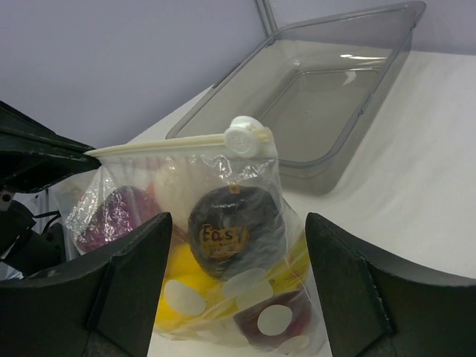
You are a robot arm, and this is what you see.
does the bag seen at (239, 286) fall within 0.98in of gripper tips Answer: Nope.
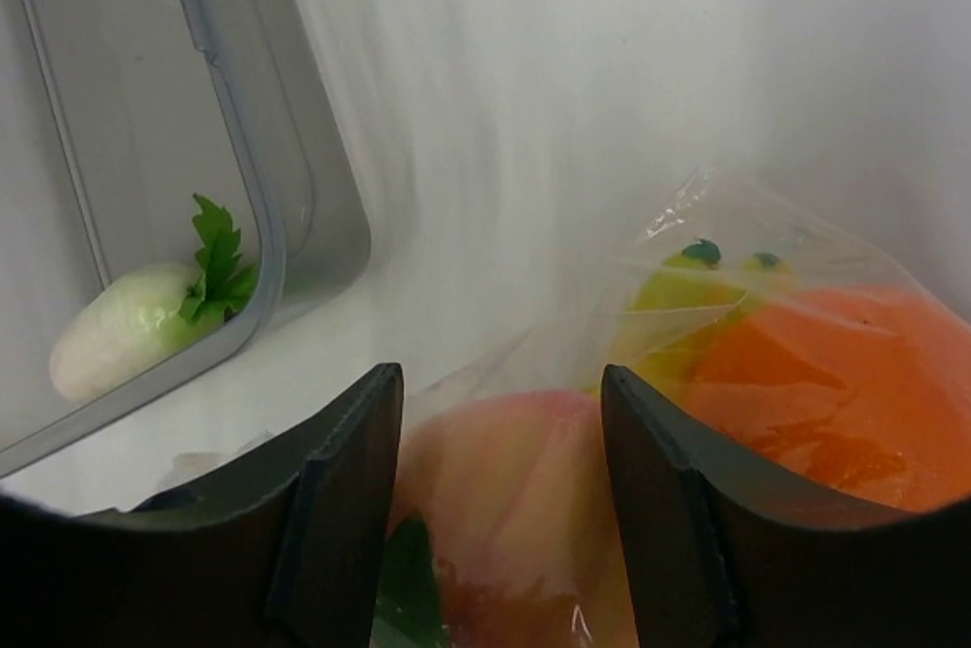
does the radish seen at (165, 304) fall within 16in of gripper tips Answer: Yep.
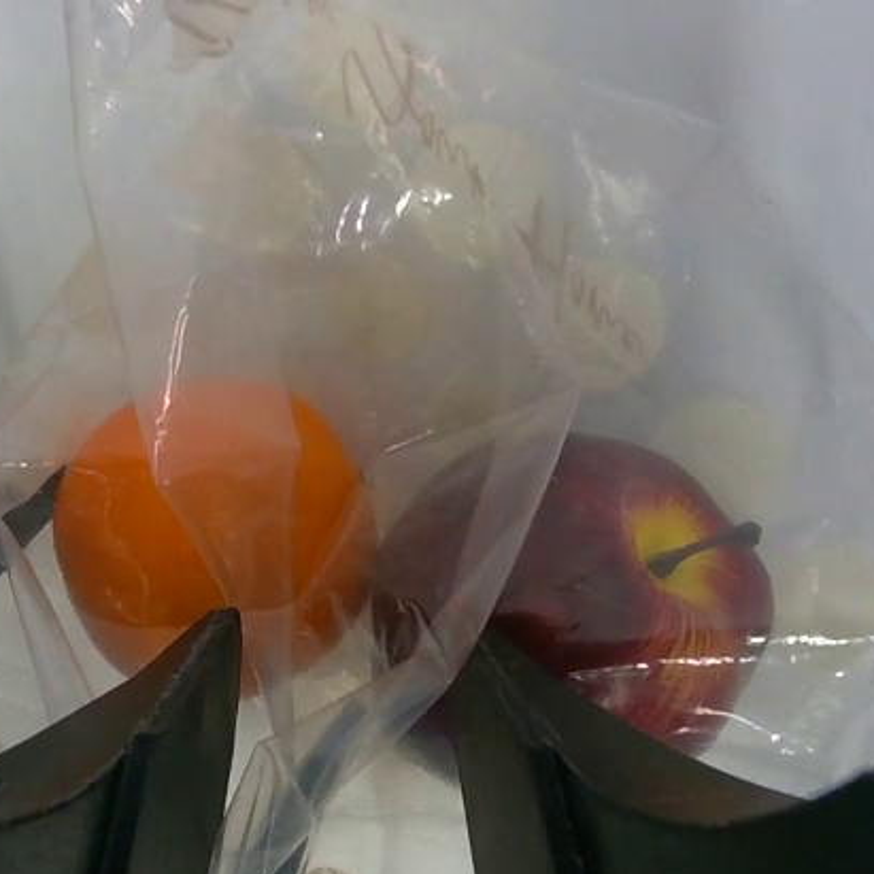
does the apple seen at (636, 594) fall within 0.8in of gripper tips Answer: Nope.
